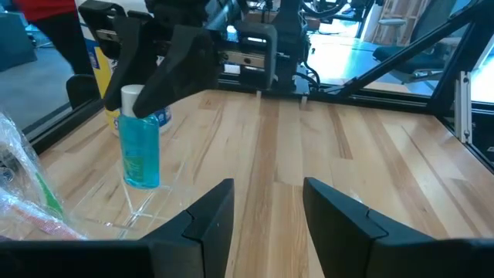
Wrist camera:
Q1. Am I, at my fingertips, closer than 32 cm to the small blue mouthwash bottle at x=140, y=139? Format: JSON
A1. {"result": true}

